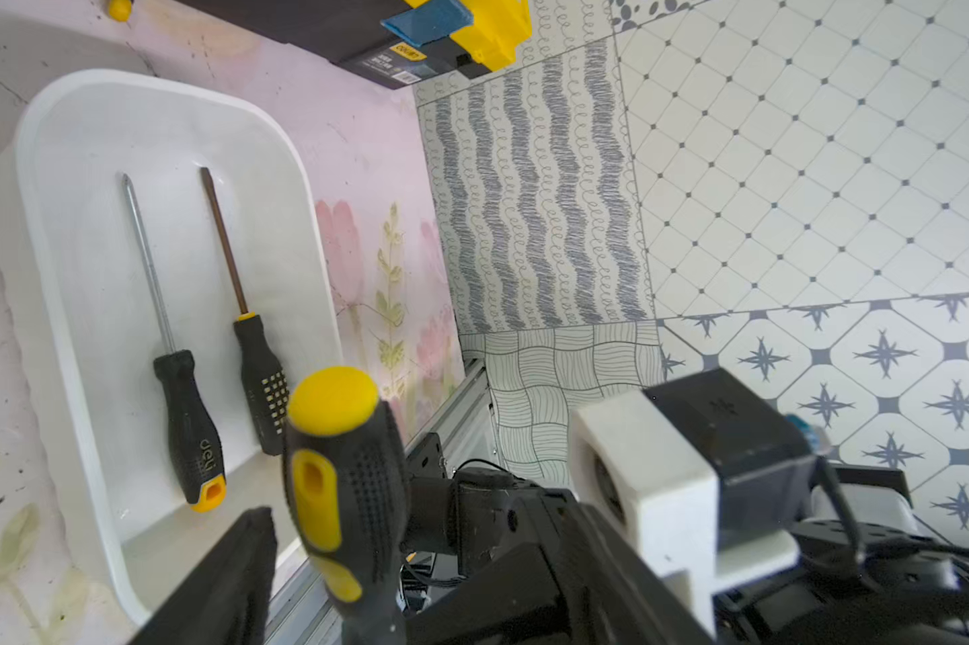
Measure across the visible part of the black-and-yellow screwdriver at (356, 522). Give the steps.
Real span ~ 2.2 cm
Opposite edges: (298, 529), (407, 516)
Span in pixels = sqrt((407 - 298)**2 + (529 - 516)**2) = 110 px
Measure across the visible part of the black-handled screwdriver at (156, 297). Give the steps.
Real span ~ 18.8 cm
Opposite edges: (126, 175), (210, 509)
Span in pixels = sqrt((210 - 126)**2 + (509 - 175)**2) = 344 px
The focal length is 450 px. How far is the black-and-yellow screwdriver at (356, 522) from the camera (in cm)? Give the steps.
Distance from the camera = focal length * real span / span in pixels = 450 * 2.2 / 110 = 9.0 cm
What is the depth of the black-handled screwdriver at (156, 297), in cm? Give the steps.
Distance from the camera = focal length * real span / span in pixels = 450 * 18.8 / 344 = 24.6 cm
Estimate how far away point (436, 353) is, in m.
0.60
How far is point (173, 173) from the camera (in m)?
0.29
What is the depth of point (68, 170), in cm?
23.9
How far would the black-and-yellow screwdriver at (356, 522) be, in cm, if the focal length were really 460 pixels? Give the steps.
Distance from the camera = focal length * real span / span in pixels = 460 * 2.2 / 110 = 9.2 cm
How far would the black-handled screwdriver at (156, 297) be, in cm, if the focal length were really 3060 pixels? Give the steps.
Distance from the camera = focal length * real span / span in pixels = 3060 * 18.8 / 344 = 167.2 cm
